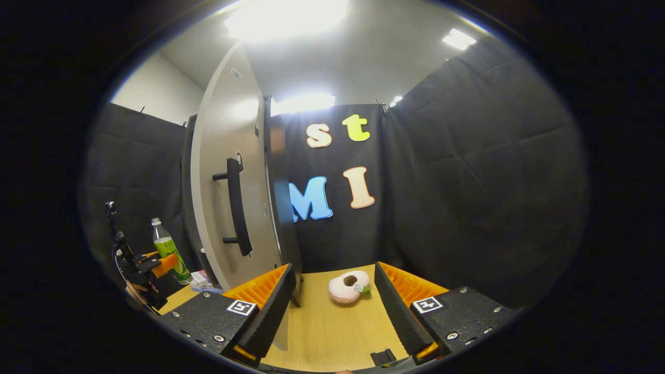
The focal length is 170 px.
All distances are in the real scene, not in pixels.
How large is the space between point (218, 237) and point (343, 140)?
3.347ft

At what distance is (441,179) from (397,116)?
22.35 inches

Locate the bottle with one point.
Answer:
(167, 248)

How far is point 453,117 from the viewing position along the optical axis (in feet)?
1.72

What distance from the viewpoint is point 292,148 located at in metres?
1.04

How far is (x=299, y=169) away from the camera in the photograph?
101.4 cm

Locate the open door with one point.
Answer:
(228, 171)

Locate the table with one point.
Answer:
(332,333)

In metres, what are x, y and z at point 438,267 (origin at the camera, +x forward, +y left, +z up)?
(0.622, -0.520, -0.433)

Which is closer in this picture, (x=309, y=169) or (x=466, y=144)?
(x=466, y=144)

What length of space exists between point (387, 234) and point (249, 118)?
0.95 metres

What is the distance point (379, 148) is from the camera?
1.04 m

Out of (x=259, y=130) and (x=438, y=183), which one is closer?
(x=259, y=130)

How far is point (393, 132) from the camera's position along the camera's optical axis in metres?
0.97

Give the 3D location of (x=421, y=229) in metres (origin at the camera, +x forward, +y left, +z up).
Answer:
(0.759, -0.459, -0.230)

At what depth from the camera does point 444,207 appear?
644 millimetres

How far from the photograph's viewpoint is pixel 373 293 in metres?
0.56

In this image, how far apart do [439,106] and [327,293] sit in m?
1.12

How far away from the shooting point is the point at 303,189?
0.99m

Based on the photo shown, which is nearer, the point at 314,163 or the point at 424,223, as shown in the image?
the point at 424,223
